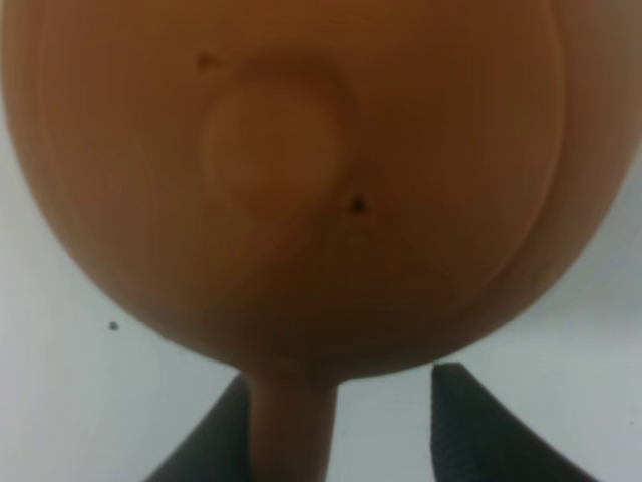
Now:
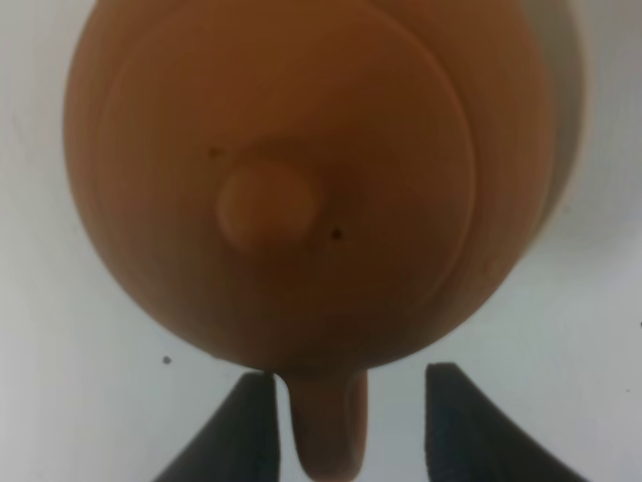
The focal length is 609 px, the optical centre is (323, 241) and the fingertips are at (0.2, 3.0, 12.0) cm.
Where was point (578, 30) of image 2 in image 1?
out of view
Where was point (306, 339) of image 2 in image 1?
[295, 335]
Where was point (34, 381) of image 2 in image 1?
out of view
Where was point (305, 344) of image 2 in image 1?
[293, 341]
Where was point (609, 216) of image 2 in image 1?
out of view
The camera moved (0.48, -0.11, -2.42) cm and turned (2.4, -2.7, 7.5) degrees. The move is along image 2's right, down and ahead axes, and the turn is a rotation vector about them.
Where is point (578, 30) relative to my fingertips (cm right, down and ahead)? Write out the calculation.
Same point in image 1: out of view, so can't triangulate
Depth by eye ~ 13.4 cm
Right of the camera = (x - centre x) * depth / focal length = (578 - 323) * 13.4 / 609 = 5.6 cm
Down from the camera = (y - centre y) * depth / focal length = (30 - 241) * 13.4 / 609 = -4.6 cm
From the fingertips = (right, down, depth) - fingertips = (5.6, -4.6, 13.4) - (0.2, 3.0, 12.0) = (5.4, -7.6, 1.4) cm
Is that point where the fingertips would close? no
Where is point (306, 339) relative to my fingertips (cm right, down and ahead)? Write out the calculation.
Same point in image 1: (295, 335)
Lens distortion: small
With the camera's turn undone = (295, 335) rotated by (-2.4, 2.7, -7.5) degrees = (338, 362)
Disparity in x = 338 - 306 = 32 px
Pixels from centre = 338 - 323 = 15 px
Depth = (focal length * move right - pixels from centre * move ahead) / disparity = (609 * 0.48 - 15 * (-2.42)) / 32 = (292.32 - (-36.3)) / 32 = 328.62 / 32 = 10.3 cm
Right of the camera = (x - centre x) * depth / focal length = (306 - 323) * 10.3 / 609 = -0.3 cm
Down from the camera = (y - centre y) * depth / focal length = (339 - 241) * 10.3 / 609 = 1.7 cm
From the fingertips = (right, down, depth) - fingertips = (-0.3, 1.7, 10.3) - (0.2, 3.0, 12.0) = (-0.5, -1.3, -1.7) cm
Is that point where the fingertips would close? no
